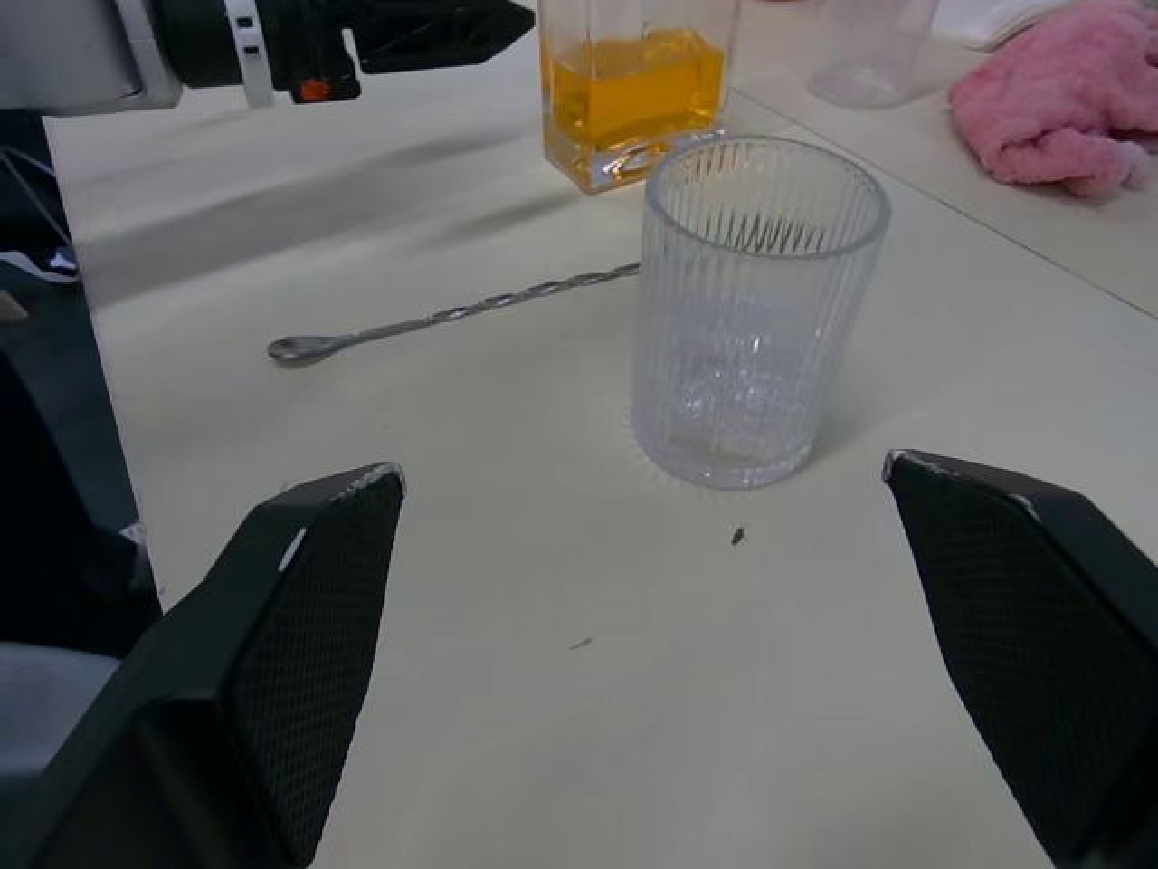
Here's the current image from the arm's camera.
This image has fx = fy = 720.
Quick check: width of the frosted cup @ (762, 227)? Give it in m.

0.063 m

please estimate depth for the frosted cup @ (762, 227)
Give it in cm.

23.5 cm

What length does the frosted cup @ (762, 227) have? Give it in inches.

4.5 in

